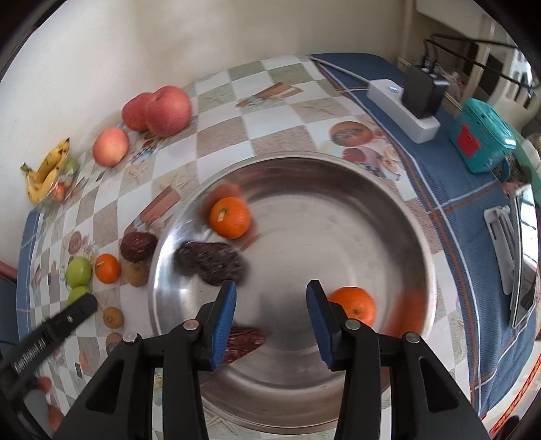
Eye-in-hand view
After a 90-degree clockwise rotation of the image, is the white power strip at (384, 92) positioned below or above the orange at (230, 217)? Format: JSON Answer: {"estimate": "below"}
Scanning the photo from top to bottom, do you reach the orange at (230, 217) before the white power strip? Format: JSON Answer: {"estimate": "no"}
Loading items starting from the right side of the image, is the orange at (230, 217) loaded before or after the dark wrinkled fruit at (138, 246)? Format: JSON Answer: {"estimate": "before"}
Viewed from the camera, which direction does the white power strip move if it trades places with the dark wrinkled fruit at (138, 246): left or right? Format: JSON Answer: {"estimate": "left"}
